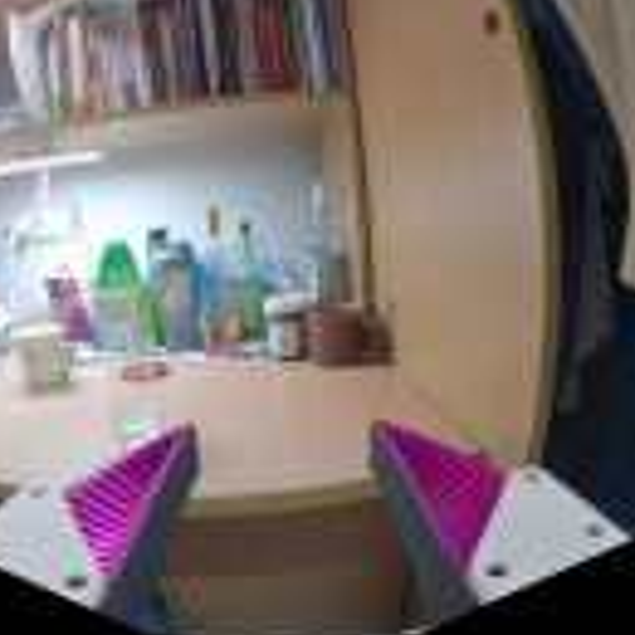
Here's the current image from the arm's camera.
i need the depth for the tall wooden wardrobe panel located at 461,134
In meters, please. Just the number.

0.390

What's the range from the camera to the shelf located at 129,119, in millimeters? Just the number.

634

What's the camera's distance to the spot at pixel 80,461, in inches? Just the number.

15.6

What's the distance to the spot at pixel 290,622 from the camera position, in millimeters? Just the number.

620

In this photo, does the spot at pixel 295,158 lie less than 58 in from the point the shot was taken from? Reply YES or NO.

YES

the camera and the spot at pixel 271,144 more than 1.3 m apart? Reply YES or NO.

NO

